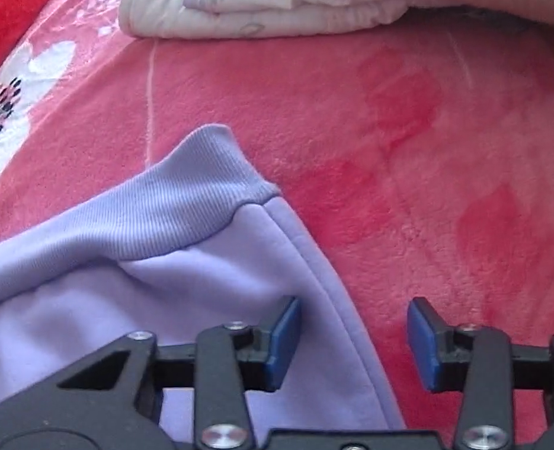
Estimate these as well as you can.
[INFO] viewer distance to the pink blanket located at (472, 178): 196 mm
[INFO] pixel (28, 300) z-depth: 200 mm
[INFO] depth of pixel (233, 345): 97 mm
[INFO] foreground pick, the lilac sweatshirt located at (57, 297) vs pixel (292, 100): the lilac sweatshirt located at (57, 297)
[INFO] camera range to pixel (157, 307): 185 mm
